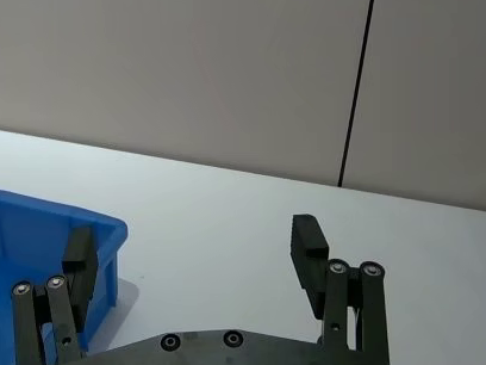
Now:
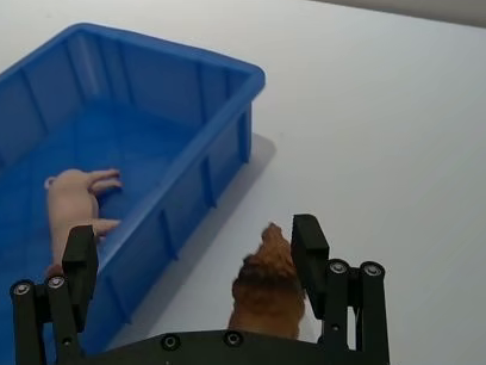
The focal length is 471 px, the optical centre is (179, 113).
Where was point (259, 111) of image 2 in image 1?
[124, 260]
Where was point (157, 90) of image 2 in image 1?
[31, 244]
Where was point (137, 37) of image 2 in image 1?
[14, 196]
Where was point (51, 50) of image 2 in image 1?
out of view
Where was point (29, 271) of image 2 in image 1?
out of view
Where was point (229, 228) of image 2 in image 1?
out of view
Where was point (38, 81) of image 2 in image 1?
out of view
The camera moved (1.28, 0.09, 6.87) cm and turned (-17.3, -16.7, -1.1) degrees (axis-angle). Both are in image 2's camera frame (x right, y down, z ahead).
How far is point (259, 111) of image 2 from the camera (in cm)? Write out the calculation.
Same point in image 1: (124, 260)
Lens distortion: small
Without the rotation = (124, 260) rotated by (17.3, 16.7, 1.1) degrees = (261, 113)
Disparity in x = 261 - 259 = 2 px, too small to triangulate
Depth ≈ 38.9 cm
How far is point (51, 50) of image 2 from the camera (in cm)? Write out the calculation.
Same point in image 1: out of view, so can't triangulate
Depth ≈ 36.9 cm
